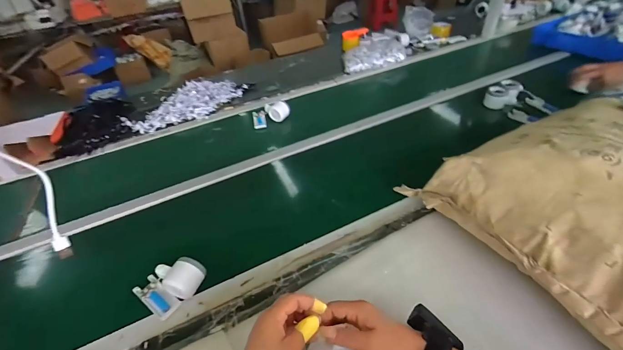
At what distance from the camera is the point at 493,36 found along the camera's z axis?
1343 mm

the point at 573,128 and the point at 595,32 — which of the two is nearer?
the point at 573,128

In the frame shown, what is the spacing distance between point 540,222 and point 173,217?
783 millimetres

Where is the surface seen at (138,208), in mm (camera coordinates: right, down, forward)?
(-439, 86, 716)

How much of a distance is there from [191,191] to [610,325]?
82.5 centimetres

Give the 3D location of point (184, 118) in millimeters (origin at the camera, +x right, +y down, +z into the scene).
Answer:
(-451, -201, 1004)

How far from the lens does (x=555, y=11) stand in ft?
4.938

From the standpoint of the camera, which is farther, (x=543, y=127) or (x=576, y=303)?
(x=543, y=127)

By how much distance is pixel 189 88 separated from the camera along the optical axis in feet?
3.562

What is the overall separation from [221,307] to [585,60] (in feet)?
4.435

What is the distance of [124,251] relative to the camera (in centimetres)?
70.8

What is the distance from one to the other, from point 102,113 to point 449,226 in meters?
1.228

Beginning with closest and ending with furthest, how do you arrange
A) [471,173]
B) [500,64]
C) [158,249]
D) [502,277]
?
[471,173] → [502,277] → [158,249] → [500,64]

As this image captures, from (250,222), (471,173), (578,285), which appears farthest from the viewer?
(250,222)

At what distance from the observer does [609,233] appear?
1.092ft

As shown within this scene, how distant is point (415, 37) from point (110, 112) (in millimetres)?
1393

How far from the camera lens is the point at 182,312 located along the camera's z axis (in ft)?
1.599

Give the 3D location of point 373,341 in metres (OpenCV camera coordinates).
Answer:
(0.076, 0.204, 0.346)

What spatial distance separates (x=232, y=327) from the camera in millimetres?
461

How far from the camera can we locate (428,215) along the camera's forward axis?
598 mm

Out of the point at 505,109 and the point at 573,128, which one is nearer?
the point at 573,128

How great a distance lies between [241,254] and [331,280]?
0.406 m

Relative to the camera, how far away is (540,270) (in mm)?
382
